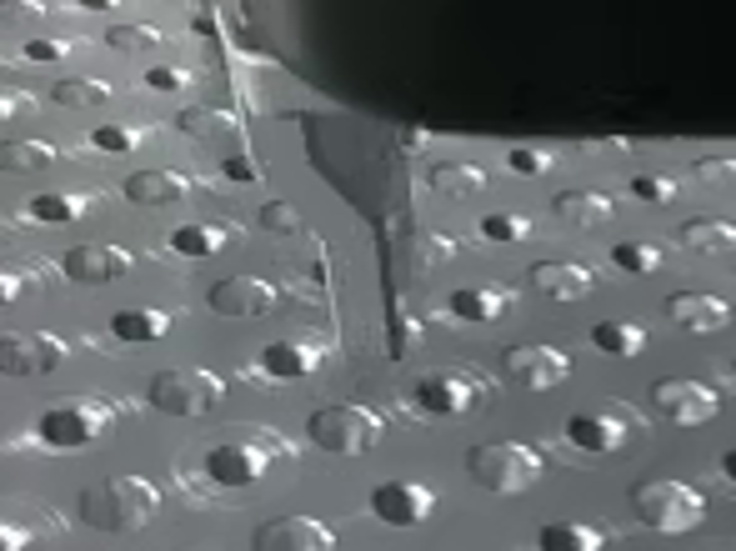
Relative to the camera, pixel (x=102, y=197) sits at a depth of 22.2 centimetres.
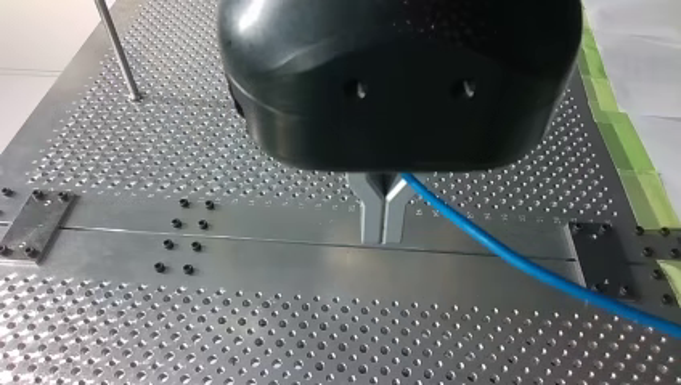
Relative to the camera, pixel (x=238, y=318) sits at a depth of 48.2 centimetres.
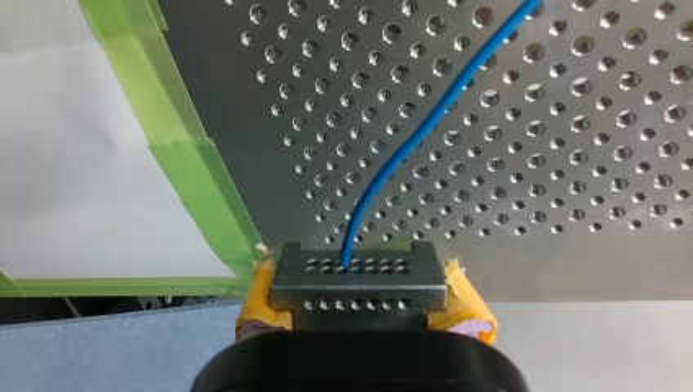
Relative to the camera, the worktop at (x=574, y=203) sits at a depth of 27.6 centimetres.
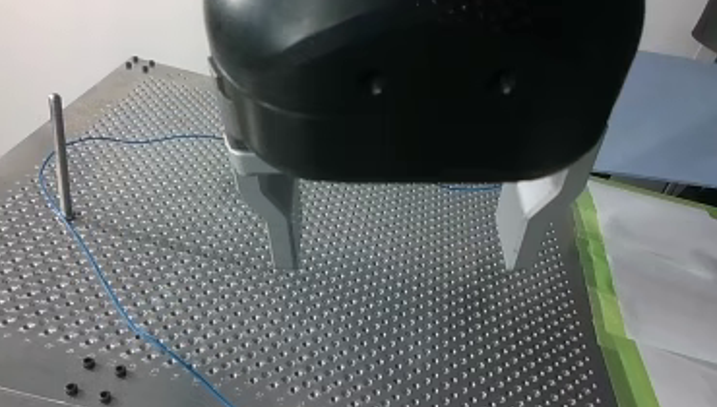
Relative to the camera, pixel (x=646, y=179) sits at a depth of 110.8 centimetres.
